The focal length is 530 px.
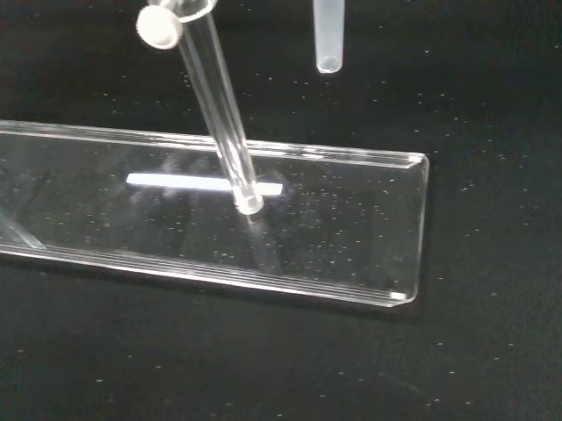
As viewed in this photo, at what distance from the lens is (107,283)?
30.6cm

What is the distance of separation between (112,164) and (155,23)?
0.190m

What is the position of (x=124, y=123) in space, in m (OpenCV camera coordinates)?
(-0.111, -0.062, 0.375)

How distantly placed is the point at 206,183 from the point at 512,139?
0.188 meters

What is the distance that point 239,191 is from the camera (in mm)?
298

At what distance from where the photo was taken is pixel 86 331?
0.957ft

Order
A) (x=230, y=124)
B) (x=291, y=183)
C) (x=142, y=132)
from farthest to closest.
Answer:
1. (x=142, y=132)
2. (x=291, y=183)
3. (x=230, y=124)

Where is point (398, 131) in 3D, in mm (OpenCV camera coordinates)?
(73, -51, 342)

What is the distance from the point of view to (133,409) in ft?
0.873

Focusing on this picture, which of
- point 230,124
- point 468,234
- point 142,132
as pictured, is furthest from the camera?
point 142,132

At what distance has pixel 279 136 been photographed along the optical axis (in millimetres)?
352

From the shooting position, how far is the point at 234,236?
0.310m

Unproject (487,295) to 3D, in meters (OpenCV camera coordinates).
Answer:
(0.104, 0.043, 0.276)

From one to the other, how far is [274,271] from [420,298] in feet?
0.257

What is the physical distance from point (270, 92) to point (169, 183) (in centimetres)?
9.9

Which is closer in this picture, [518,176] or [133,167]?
[518,176]

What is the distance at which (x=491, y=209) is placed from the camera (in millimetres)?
303

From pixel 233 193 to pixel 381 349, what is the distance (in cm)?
11.5

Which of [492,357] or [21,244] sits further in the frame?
[21,244]

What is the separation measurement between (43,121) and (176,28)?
0.808 feet

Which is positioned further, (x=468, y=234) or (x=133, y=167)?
(x=133, y=167)

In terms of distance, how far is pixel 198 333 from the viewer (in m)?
0.283

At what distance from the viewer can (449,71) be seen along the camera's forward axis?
0.364m
